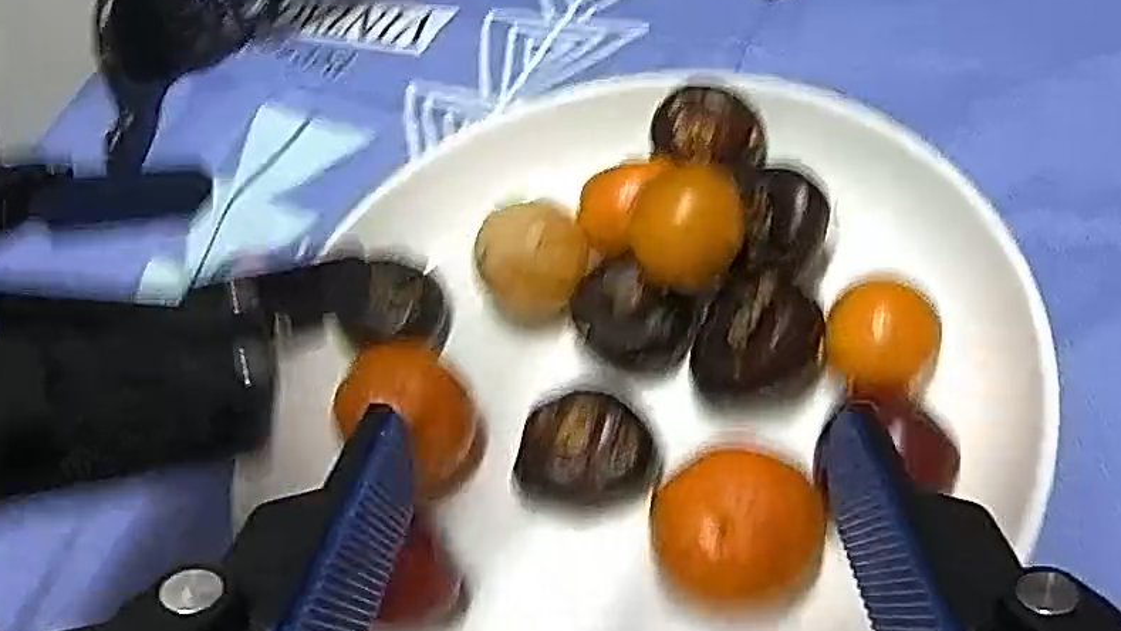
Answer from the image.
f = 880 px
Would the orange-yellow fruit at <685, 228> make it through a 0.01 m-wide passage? no
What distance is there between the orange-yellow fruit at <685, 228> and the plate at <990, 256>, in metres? Somewhere around 0.094 m.
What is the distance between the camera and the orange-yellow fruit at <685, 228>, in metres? It's 0.259 m away.
